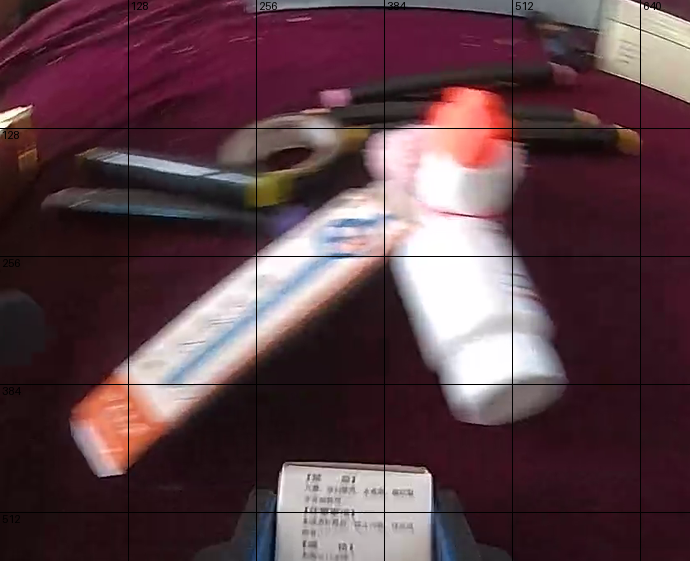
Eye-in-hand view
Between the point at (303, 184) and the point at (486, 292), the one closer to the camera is the point at (486, 292).
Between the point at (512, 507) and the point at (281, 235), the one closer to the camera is the point at (512, 507).
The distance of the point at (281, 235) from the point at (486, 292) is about 3.8in.
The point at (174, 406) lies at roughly 5.9in from the camera.
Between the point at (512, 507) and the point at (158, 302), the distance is 6.2in.
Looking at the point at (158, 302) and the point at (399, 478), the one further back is the point at (158, 302).
